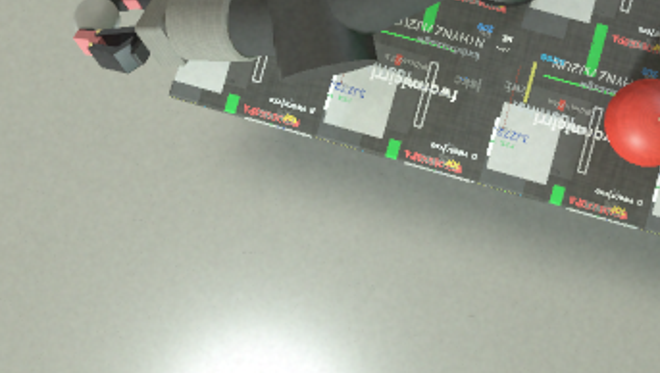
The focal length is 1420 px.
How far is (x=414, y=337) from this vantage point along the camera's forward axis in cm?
212.1

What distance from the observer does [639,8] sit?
1387 mm

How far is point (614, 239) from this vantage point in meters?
2.127

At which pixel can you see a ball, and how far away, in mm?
(97, 14), 1269 mm

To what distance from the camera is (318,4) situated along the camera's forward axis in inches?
43.77
